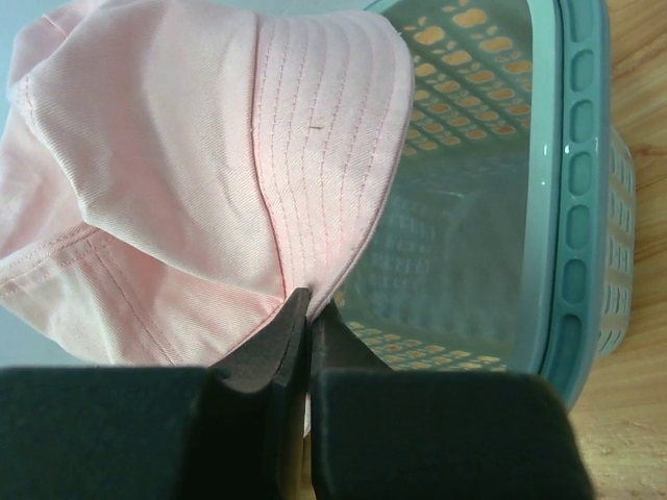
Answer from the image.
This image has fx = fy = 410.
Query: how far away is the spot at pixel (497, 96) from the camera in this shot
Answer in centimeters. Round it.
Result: About 24 cm.
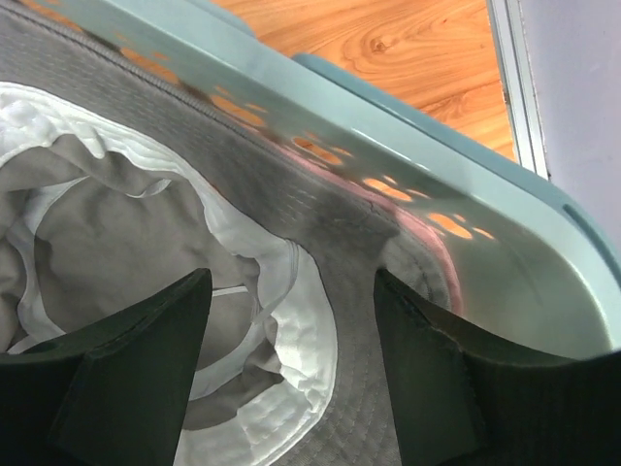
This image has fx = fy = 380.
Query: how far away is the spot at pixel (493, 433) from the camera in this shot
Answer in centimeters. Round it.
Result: About 6 cm.
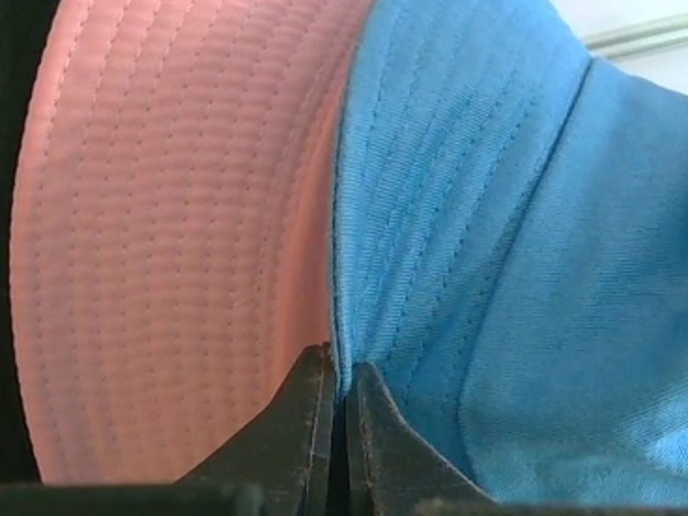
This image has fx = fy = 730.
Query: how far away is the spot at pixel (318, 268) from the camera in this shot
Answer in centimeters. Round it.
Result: About 14 cm.
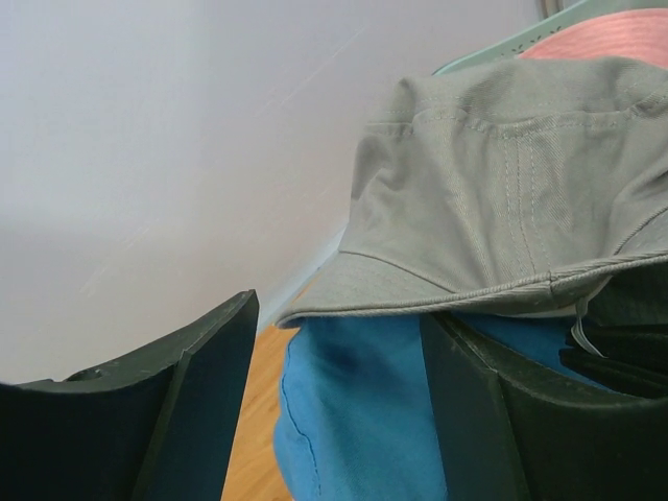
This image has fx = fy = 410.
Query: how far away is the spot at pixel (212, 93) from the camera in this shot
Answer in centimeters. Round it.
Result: About 52 cm.
